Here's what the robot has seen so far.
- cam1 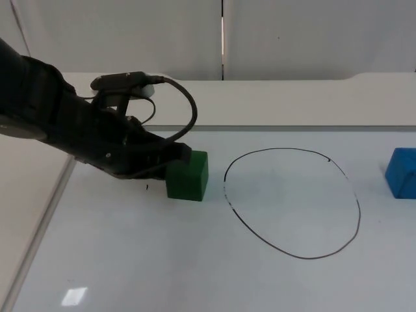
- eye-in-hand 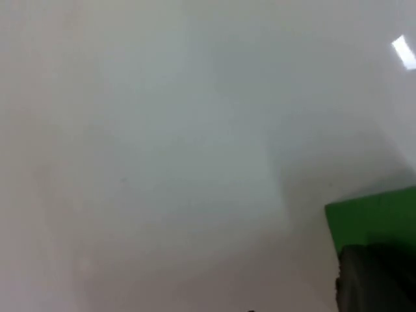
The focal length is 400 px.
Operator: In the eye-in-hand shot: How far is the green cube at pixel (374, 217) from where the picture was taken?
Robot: 0.123 m.
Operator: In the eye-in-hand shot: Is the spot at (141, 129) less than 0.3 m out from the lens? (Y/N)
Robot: Y.
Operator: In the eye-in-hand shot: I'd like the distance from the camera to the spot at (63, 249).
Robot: 0.128 m.
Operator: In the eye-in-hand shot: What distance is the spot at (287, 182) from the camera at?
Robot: 0.154 m.
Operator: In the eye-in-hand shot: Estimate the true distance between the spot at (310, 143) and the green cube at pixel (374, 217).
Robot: 0.046 m.
